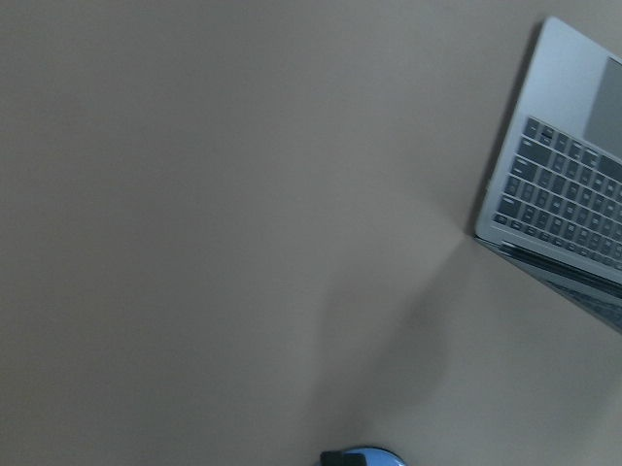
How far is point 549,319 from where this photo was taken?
1.515ft

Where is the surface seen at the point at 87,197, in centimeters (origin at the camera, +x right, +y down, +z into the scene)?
(-15.0, -2.6, 30.3)

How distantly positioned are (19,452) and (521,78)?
0.500 m

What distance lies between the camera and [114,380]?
324 millimetres

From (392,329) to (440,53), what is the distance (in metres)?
0.239

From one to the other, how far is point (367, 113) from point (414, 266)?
138mm

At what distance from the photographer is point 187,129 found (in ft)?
1.048

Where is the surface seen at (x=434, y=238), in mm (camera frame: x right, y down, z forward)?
(109, 2, 401)

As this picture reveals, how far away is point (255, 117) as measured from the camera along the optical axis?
334 millimetres

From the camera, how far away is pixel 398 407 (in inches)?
16.20

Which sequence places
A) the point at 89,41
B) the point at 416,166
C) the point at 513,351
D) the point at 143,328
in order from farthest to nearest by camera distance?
the point at 513,351 > the point at 416,166 > the point at 143,328 > the point at 89,41

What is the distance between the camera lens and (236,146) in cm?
33.2

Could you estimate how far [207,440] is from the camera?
0.353 m

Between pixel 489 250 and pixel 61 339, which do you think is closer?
pixel 61 339

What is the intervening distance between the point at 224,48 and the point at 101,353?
23.3 centimetres

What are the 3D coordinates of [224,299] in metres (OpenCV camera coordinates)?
(-0.066, 0.049, 0.344)

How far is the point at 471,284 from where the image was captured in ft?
1.384

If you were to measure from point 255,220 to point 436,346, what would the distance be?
208 mm

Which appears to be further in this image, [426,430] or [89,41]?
[426,430]

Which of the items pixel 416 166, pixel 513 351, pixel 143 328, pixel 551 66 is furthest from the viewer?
pixel 513 351

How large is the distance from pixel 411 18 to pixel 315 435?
0.356 meters

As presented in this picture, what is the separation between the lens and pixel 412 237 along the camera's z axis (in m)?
0.393
